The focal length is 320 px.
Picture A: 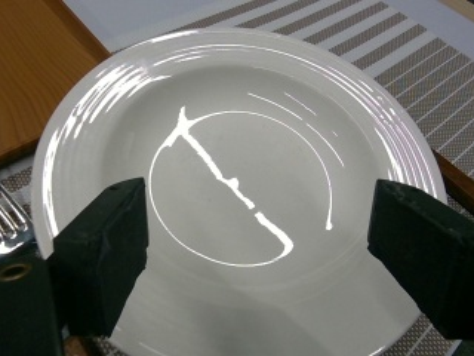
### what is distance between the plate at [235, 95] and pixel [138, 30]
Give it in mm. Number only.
115

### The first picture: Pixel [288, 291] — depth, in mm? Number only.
151

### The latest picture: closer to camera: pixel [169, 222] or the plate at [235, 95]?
pixel [169, 222]

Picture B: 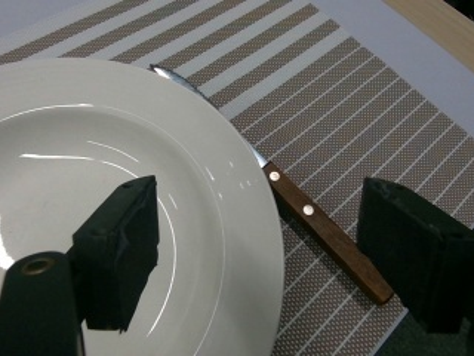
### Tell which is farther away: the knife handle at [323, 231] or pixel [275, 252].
knife handle at [323, 231]

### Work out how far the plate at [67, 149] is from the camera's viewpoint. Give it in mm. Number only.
179

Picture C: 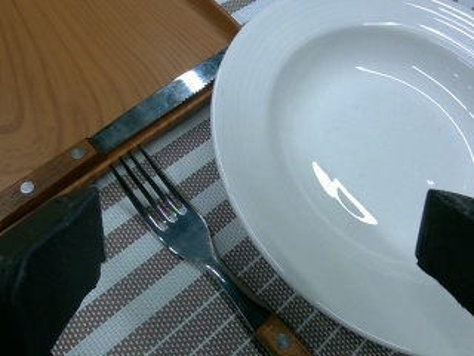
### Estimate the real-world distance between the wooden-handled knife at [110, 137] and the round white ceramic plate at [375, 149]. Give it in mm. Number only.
150

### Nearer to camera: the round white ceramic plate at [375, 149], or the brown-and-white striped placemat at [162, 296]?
brown-and-white striped placemat

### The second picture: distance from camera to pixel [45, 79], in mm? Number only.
172

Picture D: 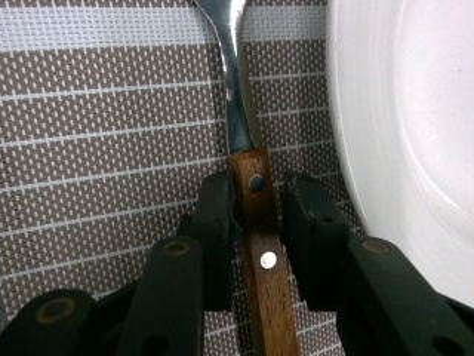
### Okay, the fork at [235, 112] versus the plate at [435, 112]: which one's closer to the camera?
fork

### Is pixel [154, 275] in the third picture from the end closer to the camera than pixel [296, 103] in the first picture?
yes

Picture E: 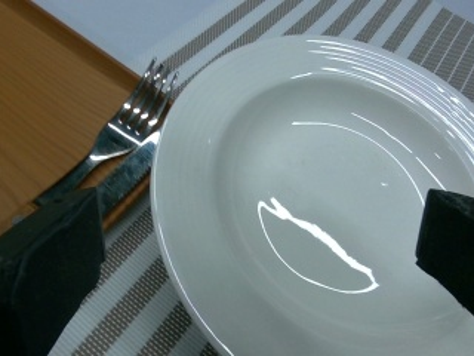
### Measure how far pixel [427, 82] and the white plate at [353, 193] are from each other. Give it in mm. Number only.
92

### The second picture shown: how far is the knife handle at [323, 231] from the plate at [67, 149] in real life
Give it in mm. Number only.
151

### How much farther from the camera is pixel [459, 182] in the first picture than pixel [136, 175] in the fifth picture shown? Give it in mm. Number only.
34

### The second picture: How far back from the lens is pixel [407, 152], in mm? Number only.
220

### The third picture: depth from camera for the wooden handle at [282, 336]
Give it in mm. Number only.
144

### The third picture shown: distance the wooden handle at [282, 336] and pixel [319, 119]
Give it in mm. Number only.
119

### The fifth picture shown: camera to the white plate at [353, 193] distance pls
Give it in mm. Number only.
193

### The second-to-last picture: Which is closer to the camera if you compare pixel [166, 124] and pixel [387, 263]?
pixel [387, 263]

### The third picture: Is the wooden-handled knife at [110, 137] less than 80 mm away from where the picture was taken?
no

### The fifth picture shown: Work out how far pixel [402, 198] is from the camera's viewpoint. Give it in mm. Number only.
196

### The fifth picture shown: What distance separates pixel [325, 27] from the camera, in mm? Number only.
269

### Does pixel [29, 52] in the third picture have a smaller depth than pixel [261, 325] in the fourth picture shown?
no

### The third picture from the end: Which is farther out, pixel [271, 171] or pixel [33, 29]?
pixel [33, 29]

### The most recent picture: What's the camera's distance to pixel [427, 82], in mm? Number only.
211

